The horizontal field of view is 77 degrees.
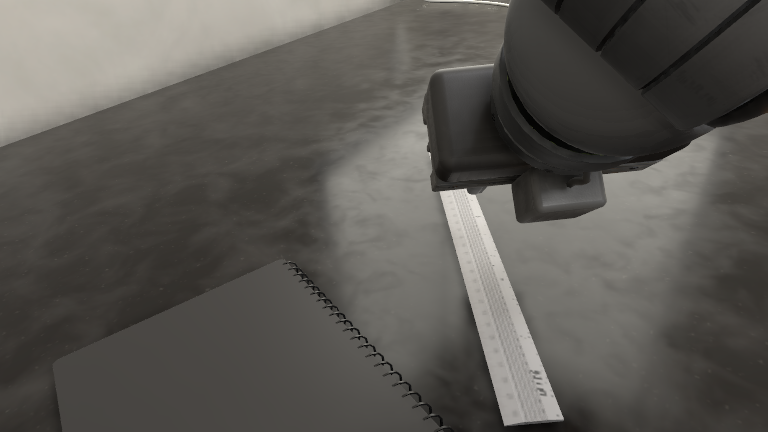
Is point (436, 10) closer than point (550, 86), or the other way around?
point (550, 86)

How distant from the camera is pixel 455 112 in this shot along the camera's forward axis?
208 mm

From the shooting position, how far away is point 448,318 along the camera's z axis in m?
0.303

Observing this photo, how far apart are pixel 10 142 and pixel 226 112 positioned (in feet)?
0.921

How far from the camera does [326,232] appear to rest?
1.293 feet

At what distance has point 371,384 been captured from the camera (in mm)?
252

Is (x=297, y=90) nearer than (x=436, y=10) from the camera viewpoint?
Yes

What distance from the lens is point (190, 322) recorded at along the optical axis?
301 mm

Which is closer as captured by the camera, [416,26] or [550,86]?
[550,86]

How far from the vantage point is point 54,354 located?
304 millimetres

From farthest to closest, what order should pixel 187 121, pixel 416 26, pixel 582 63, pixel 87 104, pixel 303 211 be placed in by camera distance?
1. pixel 416 26
2. pixel 87 104
3. pixel 187 121
4. pixel 303 211
5. pixel 582 63

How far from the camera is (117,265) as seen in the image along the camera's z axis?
378mm

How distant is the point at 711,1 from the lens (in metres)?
0.088

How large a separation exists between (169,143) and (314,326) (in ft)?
1.286

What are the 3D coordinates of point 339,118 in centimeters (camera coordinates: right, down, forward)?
(-5.6, -12.2, 60.4)

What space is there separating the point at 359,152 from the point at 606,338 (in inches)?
12.41

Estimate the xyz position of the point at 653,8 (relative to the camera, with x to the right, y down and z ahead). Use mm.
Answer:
(53, -41, 95)

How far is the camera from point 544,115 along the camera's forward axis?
0.162m

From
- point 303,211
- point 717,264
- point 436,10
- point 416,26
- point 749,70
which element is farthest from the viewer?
point 436,10

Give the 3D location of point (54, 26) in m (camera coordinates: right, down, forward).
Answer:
(-0.439, -0.252, 0.644)

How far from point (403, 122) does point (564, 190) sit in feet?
1.260

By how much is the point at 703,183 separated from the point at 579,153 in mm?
312

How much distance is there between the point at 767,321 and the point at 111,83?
81.3 cm
